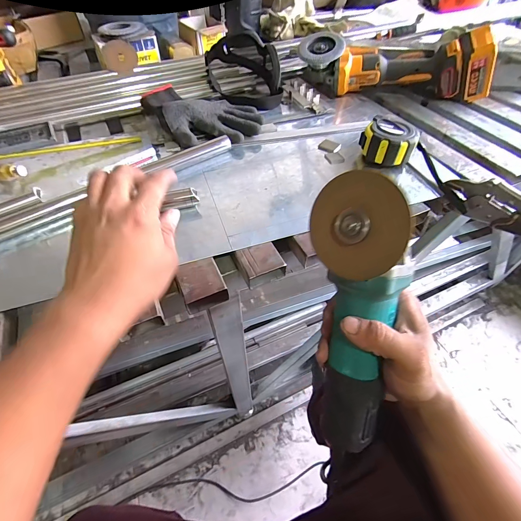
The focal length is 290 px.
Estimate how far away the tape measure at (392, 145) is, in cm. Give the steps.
Edges: (358, 141), (419, 141)
Physical span ≈ 9.7 cm
Span in pixels = 419 - 358 = 61 px
Distance from the camera = focal length × physical span / span in pixels = 290 × 9.7 / 61 = 46.1 cm
